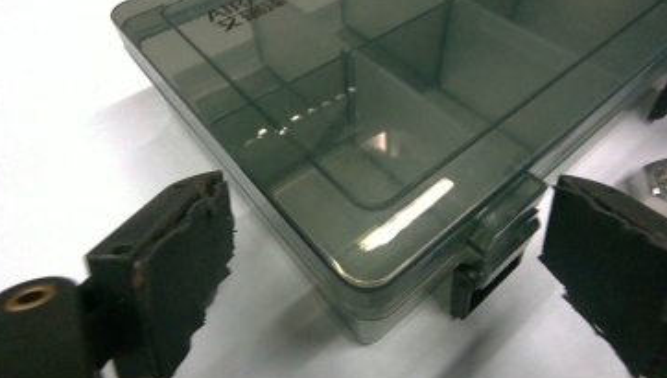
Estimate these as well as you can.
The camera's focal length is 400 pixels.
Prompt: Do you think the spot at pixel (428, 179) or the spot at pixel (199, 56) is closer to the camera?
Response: spot at pixel (428, 179)

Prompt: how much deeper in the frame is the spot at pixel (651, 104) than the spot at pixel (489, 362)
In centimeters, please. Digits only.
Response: 5

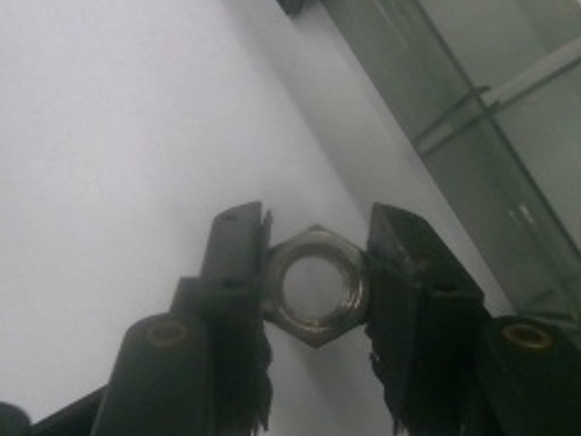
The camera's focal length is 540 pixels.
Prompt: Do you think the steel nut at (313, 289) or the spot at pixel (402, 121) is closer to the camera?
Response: steel nut at (313, 289)

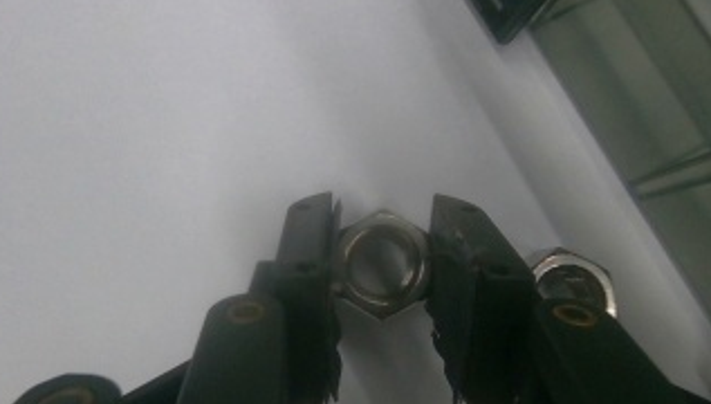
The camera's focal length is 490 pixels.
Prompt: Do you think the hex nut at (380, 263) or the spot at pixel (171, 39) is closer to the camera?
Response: hex nut at (380, 263)

